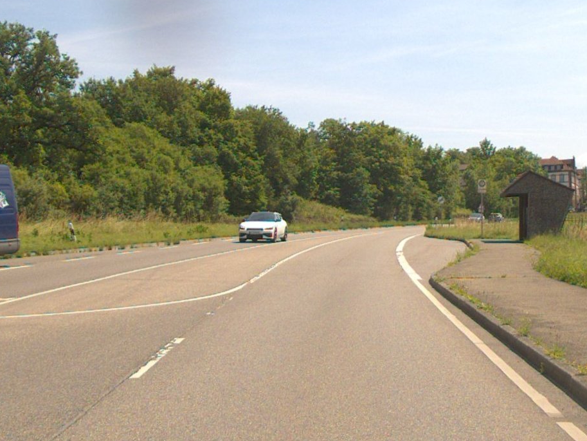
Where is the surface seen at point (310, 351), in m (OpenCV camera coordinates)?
(0.19, 1.37, 11.41)

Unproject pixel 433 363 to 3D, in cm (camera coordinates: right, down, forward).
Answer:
(142, 138, 1054)

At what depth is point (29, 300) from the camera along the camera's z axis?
58.9ft

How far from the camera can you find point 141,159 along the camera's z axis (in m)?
72.4

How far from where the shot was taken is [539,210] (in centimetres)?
4656

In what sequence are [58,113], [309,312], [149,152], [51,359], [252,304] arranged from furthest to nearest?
[149,152], [58,113], [252,304], [309,312], [51,359]

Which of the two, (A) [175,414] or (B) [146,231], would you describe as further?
(B) [146,231]

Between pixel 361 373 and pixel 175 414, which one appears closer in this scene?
pixel 175 414

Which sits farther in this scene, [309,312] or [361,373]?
[309,312]

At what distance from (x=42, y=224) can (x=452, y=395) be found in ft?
137

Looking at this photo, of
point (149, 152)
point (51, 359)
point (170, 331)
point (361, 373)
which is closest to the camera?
point (361, 373)

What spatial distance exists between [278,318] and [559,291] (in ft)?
16.9

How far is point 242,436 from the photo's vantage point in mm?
7121

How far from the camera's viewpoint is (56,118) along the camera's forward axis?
2447 inches

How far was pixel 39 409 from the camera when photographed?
8199 mm

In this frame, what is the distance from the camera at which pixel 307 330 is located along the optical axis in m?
13.6

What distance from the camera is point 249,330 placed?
13.5m

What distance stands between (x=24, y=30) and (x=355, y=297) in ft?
165

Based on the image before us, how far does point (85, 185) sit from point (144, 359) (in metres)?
53.7

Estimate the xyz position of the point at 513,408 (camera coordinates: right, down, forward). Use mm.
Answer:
(1732, 1409, 8105)

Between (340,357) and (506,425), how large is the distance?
369 centimetres

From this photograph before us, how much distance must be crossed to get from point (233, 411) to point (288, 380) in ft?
5.05

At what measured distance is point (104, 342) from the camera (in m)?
12.4
